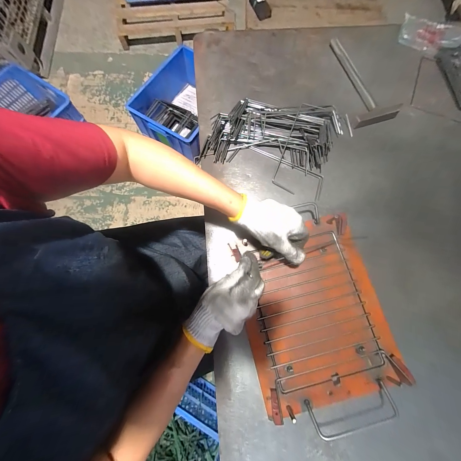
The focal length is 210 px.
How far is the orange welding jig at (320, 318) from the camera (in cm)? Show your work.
Edge pixels: (308, 221), (360, 396)
True size ≈ 32.8 cm
Size in pixels = √((360 - 308)² + (396 - 221)²) = 183 px
Distance = focal length · true size / size in pixels = 210 · 32.8 / 183 = 37.6 cm
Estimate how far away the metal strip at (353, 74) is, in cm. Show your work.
Edge pixels: (332, 38), (373, 109)
True size ≈ 20.5 cm
Size in pixels = √((373 - 332)² + (109 - 38)²) = 82 px
Distance = focal length · true size / size in pixels = 210 · 20.5 / 82 = 52.5 cm
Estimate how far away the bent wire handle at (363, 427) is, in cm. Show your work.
Edge pixels: (311, 421), (392, 398)
True size ≈ 13.2 cm
Size in pixels = √((392 - 311)² + (421 - 398)²) = 84 px
Distance = focal length · true size / size in pixels = 210 · 13.2 / 84 = 33.0 cm
